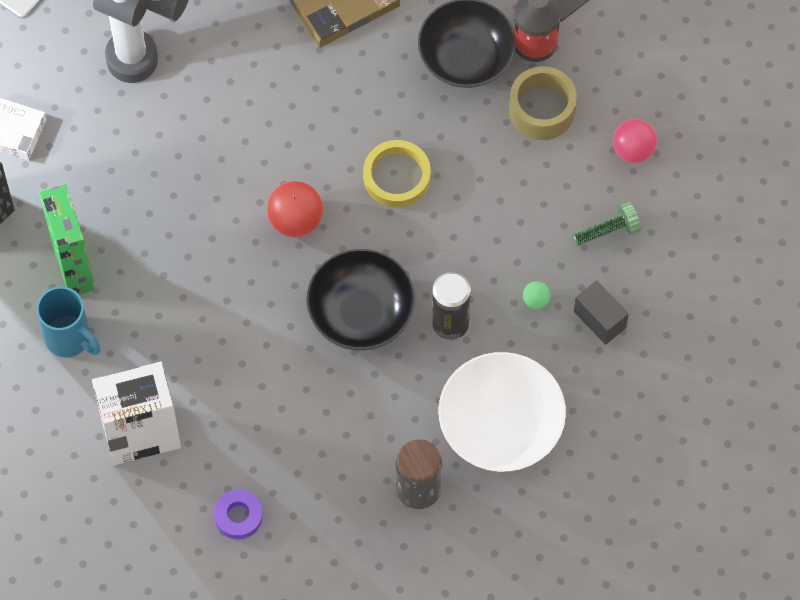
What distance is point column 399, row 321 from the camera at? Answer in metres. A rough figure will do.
4.9 metres

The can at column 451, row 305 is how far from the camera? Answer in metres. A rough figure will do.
4.8 metres

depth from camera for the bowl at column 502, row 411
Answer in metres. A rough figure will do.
4.9 metres

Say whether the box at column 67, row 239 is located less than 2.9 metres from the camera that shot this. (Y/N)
N

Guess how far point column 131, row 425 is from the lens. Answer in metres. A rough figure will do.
4.7 metres

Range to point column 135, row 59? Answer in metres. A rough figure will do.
5.0 metres

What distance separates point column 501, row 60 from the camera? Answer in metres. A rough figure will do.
5.1 metres

